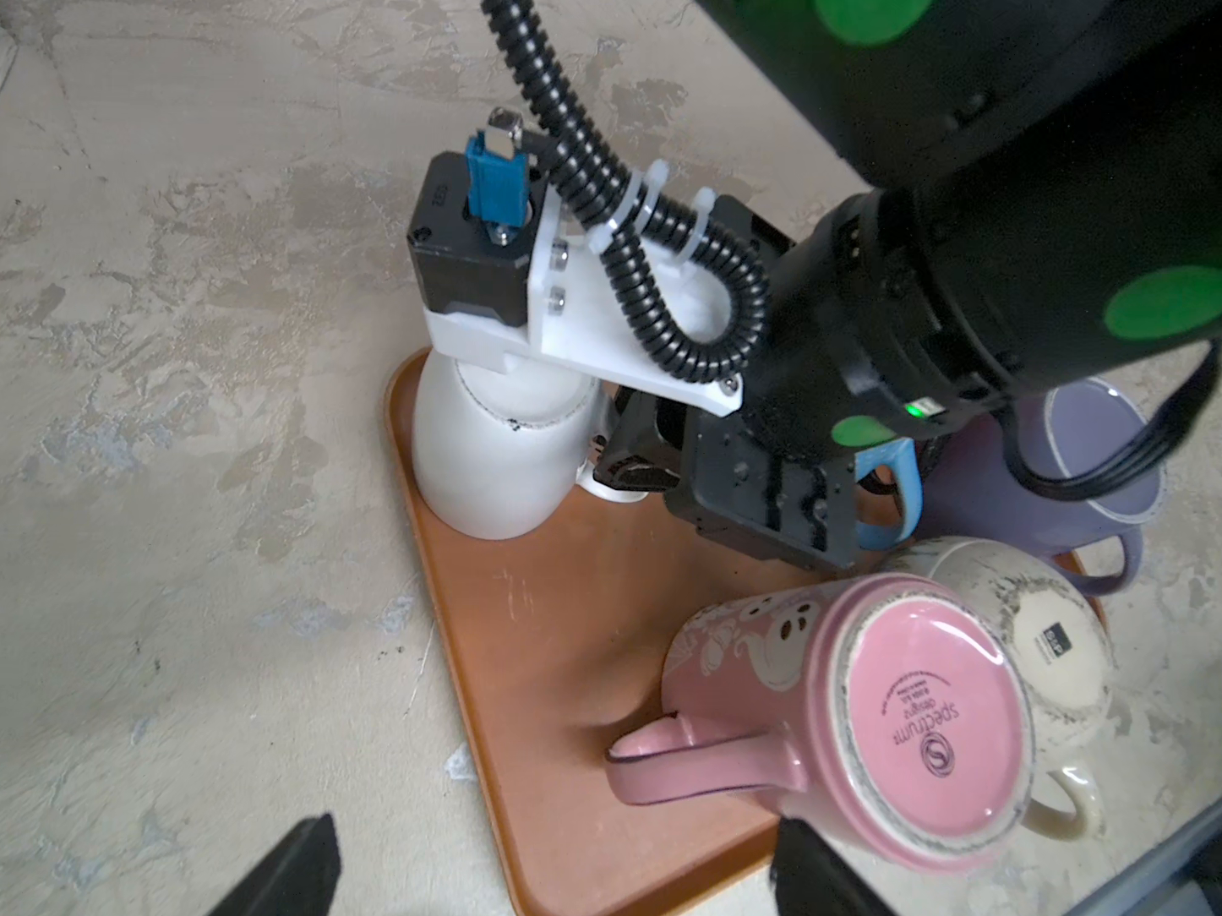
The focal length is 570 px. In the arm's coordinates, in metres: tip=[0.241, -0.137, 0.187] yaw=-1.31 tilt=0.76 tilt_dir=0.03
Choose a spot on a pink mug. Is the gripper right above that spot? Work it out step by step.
Pink mug: at (843, 695)
Going straight down, the gripper lands at: (469, 699)
Offset right in the image ≈ 0.105 m
Offset up in the image ≈ 0.007 m
Image right, in the arm's axes = (cos(yaw), sin(yaw)) = (cos(-1.31), sin(-1.31)) = (0.258, -0.966)
Image up, in the arm's axes = (-sin(yaw), cos(yaw)) = (0.966, 0.258)
Move = offset right × image right + offset up × image up = 0.105 × (0.258, -0.966) + 0.007 × (0.966, 0.258) = (0.034, -0.100) m
New position = tip + move = (0.241, -0.137) + (0.034, -0.100) = (0.275, -0.237) m
Distance to move = √(0.034² + (-0.100)²) = 0.106 m
Lined up (within 0.02 m)? 0.106 ≥ 0.02, so no
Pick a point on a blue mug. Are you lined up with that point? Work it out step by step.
Blue mug: at (905, 474)
Going straight down, the gripper lands at: (469, 699)
Offset right in the image ≈ 0.186 m
Offset up in the image ≈ 0.089 m
Image right, in the arm's axes = (cos(yaw), sin(yaw)) = (cos(-1.31), sin(-1.31)) = (0.258, -0.966)
Image up, in the arm's axes = (-sin(yaw), cos(yaw)) = (0.966, 0.258)
Move = offset right × image right + offset up × image up = 0.186 × (0.258, -0.966) + 0.089 × (0.966, 0.258) = (0.134, -0.157) m
New position = tip + move = (0.241, -0.137) + (0.134, -0.157) = (0.375, -0.294) m
Distance to move = √(0.134² + (-0.157)²) = 0.206 m
Lined up (within 0.02 m)? 0.206 ≥ 0.02, so no
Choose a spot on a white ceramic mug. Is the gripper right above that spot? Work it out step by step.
White ceramic mug: at (1012, 590)
Going straight down, the gripper lands at: (469, 699)
Offset right in the image ≈ 0.218 m
Offset up in the image ≈ 0.040 m
Image right, in the arm's axes = (cos(yaw), sin(yaw)) = (cos(-1.31), sin(-1.31)) = (0.258, -0.966)
Image up, in the arm's axes = (-sin(yaw), cos(yaw)) = (0.966, 0.258)
Move = offset right × image right + offset up × image up = 0.218 × (0.258, -0.966) + 0.040 × (0.966, 0.258) = (0.095, -0.200) m
New position = tip + move = (0.241, -0.137) + (0.095, -0.200) = (0.336, -0.337) m
Distance to move = √(0.095² + (-0.200)²) = 0.221 m
Lined up (within 0.02 m)? 0.221 ≥ 0.02, so no
